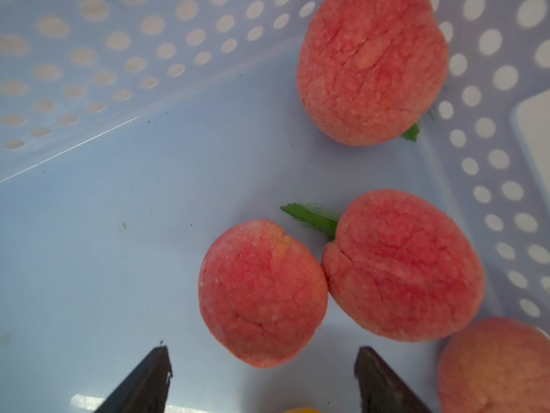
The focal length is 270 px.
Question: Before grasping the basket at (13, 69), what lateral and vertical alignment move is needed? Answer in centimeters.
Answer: left by 8.6 centimeters; up by 8.9 centimeters

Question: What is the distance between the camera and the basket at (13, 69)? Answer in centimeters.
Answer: 9.1 centimeters

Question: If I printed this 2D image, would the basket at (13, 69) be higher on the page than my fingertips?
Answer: yes

